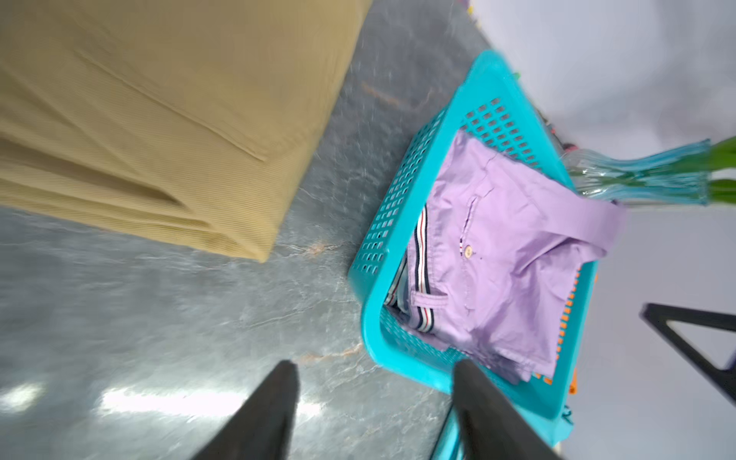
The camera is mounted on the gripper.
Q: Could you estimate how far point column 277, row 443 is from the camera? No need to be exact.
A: 0.08 m
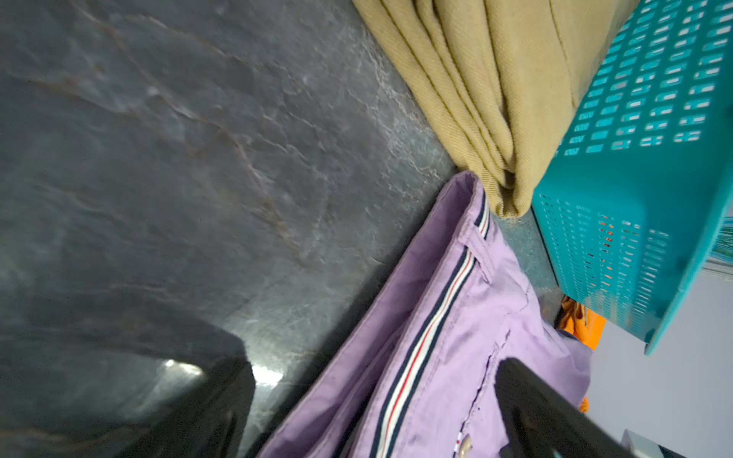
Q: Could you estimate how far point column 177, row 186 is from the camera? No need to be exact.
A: 0.07 m
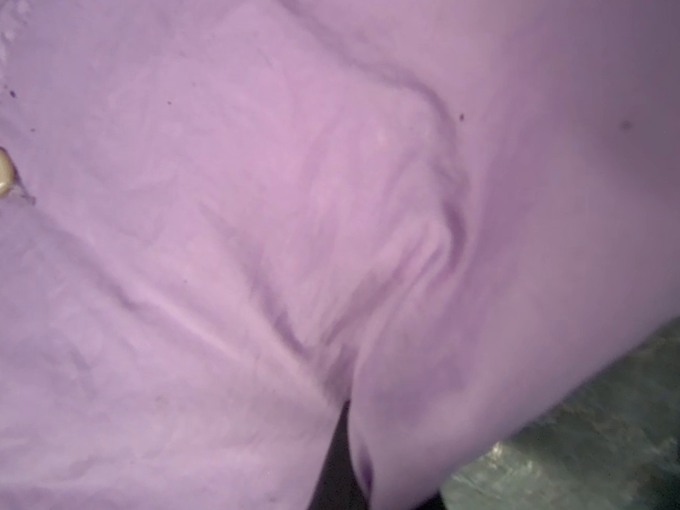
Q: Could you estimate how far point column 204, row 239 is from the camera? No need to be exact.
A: 0.10 m
